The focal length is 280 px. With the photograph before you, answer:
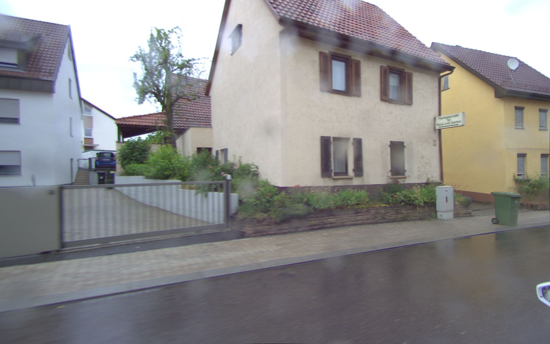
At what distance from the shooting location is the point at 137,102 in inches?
621

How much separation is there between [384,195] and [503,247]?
13.9 ft

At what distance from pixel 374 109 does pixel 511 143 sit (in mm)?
10189

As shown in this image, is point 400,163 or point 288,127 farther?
point 400,163

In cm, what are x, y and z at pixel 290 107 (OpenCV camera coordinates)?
(42, -194, 850)

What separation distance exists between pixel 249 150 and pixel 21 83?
1514 centimetres

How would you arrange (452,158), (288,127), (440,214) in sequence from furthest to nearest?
(452,158), (440,214), (288,127)

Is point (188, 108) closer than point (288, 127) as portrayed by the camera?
No

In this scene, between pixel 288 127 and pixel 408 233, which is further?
pixel 288 127

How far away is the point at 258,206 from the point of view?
728cm

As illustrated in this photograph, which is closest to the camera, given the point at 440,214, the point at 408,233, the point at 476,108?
the point at 408,233

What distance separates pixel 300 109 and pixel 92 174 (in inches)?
795

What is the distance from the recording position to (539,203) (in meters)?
13.7

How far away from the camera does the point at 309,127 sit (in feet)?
29.0

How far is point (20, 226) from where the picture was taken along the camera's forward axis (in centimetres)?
504

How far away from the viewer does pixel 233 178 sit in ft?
27.8

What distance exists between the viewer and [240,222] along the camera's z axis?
7051 mm

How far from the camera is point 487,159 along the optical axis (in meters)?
15.2

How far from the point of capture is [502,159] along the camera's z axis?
14642mm

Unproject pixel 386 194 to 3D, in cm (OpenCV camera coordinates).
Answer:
(371, 66, 955)

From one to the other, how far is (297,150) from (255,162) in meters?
1.84

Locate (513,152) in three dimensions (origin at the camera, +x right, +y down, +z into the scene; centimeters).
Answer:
(1256, -112, 1497)

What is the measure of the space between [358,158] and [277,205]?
388 centimetres
